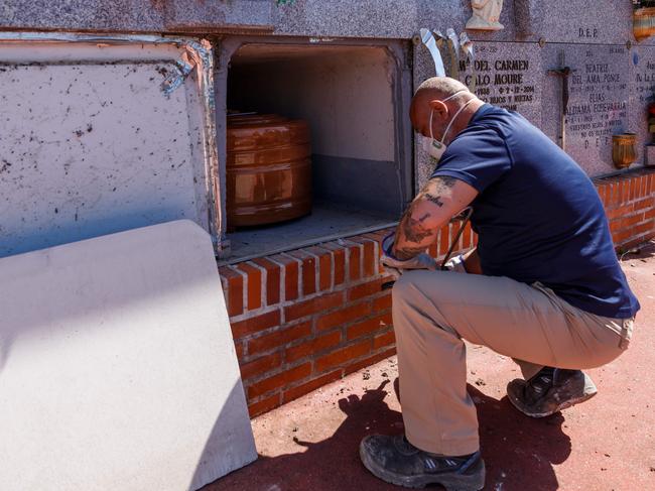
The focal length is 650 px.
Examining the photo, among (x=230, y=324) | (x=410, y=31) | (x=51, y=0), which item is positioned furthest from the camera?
(x=410, y=31)

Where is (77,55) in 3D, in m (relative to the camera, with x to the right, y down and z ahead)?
(-0.86, -0.65, 2.22)

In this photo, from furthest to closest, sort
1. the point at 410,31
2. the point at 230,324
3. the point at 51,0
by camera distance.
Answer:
the point at 410,31 → the point at 230,324 → the point at 51,0

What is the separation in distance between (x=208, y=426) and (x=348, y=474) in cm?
53

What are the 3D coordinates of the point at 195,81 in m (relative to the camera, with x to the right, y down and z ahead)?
(-0.51, -0.64, 2.51)

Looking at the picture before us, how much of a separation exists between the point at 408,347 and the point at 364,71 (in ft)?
5.64

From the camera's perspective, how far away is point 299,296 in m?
2.75

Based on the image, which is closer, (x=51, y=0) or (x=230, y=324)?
(x=51, y=0)

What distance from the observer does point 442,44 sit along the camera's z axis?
334 cm

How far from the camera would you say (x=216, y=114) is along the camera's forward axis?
2.62m

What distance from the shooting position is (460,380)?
2205 mm

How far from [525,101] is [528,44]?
1.09ft

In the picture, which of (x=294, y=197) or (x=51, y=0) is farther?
(x=294, y=197)

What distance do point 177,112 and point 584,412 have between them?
2064mm

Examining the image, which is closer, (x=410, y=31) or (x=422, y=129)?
(x=422, y=129)

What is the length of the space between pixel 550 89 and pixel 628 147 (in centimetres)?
94

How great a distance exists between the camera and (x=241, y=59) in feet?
11.9

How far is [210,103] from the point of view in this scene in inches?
100

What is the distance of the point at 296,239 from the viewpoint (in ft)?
10.3

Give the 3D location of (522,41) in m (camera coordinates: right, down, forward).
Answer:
(1.16, -1.21, 3.85)

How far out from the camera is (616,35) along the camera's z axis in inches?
183

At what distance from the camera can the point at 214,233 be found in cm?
267

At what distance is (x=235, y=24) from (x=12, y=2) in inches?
31.0
